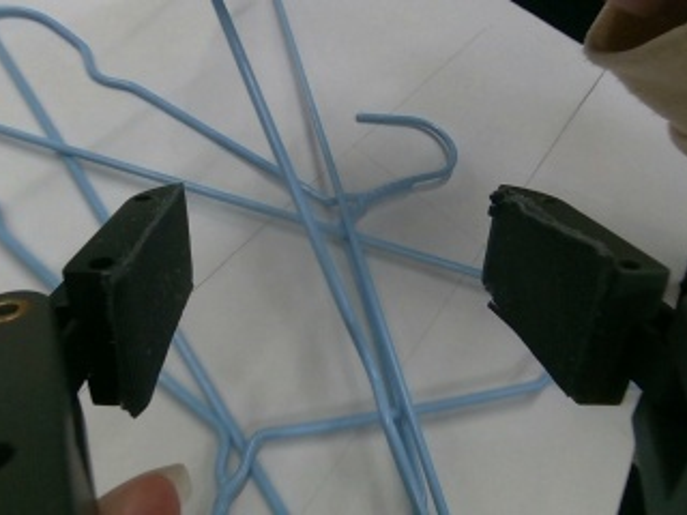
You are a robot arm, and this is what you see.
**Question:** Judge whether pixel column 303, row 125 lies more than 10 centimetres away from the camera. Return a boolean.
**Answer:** True

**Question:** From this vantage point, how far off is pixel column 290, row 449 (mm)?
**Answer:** 181 millimetres.

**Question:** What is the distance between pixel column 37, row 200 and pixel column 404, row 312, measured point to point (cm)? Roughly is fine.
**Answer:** 18 centimetres.

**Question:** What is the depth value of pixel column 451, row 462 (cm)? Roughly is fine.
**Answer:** 20 centimetres.

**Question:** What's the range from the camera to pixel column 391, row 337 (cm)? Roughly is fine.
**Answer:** 22 centimetres.

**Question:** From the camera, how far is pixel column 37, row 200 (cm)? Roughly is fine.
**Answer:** 20 centimetres.

